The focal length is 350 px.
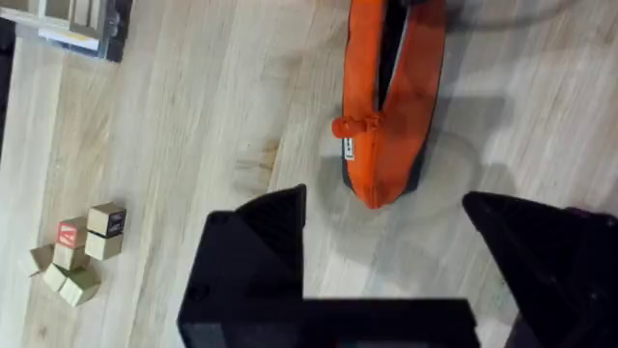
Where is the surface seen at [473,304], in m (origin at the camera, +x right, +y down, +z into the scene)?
(0.172, 0.129, 0.361)

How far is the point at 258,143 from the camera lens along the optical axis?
1.332 feet

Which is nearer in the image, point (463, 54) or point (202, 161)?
point (463, 54)

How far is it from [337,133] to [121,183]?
0.320m

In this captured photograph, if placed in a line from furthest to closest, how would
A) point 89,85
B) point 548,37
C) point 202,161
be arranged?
point 89,85
point 202,161
point 548,37

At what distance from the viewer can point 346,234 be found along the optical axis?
0.389 m

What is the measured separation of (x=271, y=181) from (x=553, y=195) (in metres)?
0.284

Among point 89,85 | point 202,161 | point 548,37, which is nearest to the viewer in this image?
point 548,37

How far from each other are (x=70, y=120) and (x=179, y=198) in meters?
0.193

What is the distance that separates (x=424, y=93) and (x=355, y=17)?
0.087 metres

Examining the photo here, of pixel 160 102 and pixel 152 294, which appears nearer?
pixel 160 102

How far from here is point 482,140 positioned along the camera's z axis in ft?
1.133

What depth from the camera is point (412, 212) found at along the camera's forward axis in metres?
0.369

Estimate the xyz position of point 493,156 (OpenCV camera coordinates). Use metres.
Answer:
(0.184, -0.021, 0.344)

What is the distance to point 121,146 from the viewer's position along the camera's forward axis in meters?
0.456

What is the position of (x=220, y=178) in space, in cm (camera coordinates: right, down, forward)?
(-10.3, 0.1, 42.3)

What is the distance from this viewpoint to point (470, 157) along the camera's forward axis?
35.0 centimetres

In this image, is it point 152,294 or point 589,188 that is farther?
point 152,294

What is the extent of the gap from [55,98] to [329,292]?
0.444 m

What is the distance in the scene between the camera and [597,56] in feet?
1.034

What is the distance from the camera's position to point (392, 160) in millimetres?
301

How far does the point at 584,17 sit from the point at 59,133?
615 mm

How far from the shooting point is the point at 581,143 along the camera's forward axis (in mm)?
324
